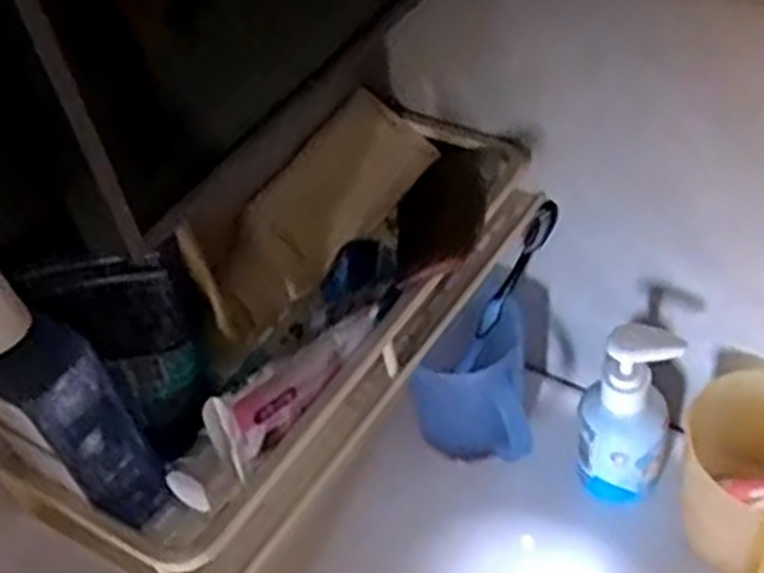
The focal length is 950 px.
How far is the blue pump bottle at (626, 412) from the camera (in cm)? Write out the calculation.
Endpoints: (641, 323), (610, 501)
Physical size: about 10.8 cm
Apparent size = sqrt((641 - 610)^2 + (501 - 323)^2) = 181 px
Depth = focal length * physical size / apparent size = 950 * 10.8 / 181 = 56.7 cm
